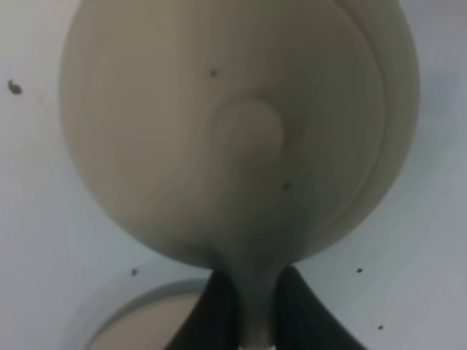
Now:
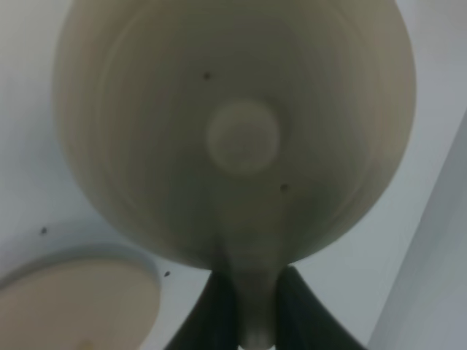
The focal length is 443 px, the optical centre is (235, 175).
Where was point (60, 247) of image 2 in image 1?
[155, 287]
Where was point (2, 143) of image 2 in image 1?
[81, 196]
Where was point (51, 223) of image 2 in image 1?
[141, 264]
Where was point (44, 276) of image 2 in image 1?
[144, 316]
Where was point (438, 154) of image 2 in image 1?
out of view
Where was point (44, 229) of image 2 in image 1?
[136, 270]
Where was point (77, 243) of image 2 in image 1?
[170, 282]
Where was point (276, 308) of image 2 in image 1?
on the gripper
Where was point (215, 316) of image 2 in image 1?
on the gripper
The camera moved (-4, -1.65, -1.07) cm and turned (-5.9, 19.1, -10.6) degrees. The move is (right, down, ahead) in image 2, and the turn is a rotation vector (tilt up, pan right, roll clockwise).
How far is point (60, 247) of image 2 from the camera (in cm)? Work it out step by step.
In image 1: (155, 287)
Lens distortion: small
Corrected for the turn = (155, 287) rotated by (5.9, -19.1, 10.6) degrees = (-28, 218)
Disparity in x = -28 - 60 = -88 px
Pixels from centre = -28 - 235 = -263 px
Depth = (focal length · move right - pixels from centre · move ahead) / disparity = (443 · (-4) - (-263) · (-1.07)) / (-88) = (-1772 - 281.41) / (-88) = -2053.41 / (-88) = 23.3 cm
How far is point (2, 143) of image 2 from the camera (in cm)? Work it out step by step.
In image 1: (81, 196)
Lens distortion: small
Corrected for the turn = (81, 196) rotated by (5.9, -19.1, 10.6) degrees = (-112, 99)
Disparity in x = -112 - 2 = -114 px
Pixels from centre = -112 - 235 = -347 px
Depth = (focal length · move right - pixels from centre · move ahead) / disparity = (443 · (-4) - (-347) · (-1.07)) / (-114) = (-1772 - 371.29) / (-114) = -2143.29 / (-114) = 18.8 cm
